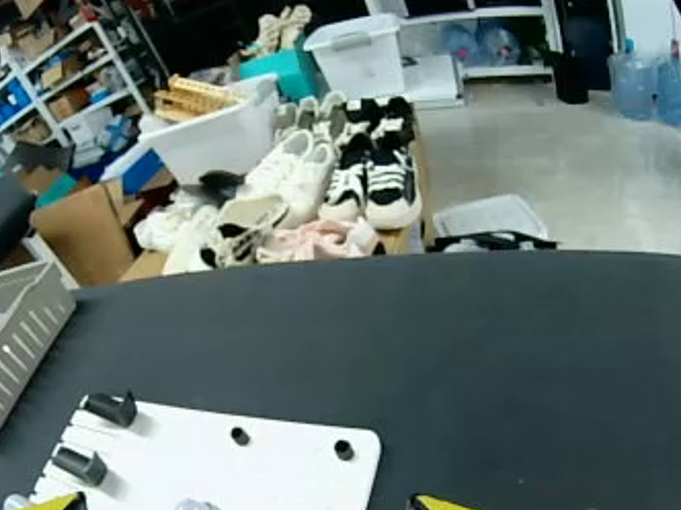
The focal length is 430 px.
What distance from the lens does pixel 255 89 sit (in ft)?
3.85

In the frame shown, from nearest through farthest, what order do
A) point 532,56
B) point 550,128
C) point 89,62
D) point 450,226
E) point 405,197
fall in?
point 405,197 → point 450,226 → point 550,128 → point 532,56 → point 89,62

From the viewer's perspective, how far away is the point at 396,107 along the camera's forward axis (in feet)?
3.89

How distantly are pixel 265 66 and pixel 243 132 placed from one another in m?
0.36

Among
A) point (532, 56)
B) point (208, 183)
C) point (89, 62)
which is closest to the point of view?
point (208, 183)

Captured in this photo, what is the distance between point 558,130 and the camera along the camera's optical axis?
7.037 ft

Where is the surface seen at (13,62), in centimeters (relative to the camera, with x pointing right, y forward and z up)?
(-284.1, 293.0, 203.3)

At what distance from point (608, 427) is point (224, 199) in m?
0.96

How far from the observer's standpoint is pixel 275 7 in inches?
122.54

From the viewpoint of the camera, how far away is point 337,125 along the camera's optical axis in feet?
3.97

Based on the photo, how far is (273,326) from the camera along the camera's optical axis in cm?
38.6

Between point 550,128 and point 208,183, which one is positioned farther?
point 550,128

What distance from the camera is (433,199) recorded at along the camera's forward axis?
1874 mm

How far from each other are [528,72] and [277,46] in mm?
1920

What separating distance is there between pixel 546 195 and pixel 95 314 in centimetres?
175.8

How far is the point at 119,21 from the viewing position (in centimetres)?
277.2

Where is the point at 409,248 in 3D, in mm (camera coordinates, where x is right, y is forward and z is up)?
(146, 914, 16)

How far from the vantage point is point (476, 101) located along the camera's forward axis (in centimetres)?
263.5

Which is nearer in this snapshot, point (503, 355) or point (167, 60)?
point (503, 355)

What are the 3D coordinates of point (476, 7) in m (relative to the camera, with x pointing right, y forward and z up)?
(0.949, 2.392, 1.630)

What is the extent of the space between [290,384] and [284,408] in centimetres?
2.3

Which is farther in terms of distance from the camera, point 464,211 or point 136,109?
point 136,109

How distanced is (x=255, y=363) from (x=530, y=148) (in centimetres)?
210.3
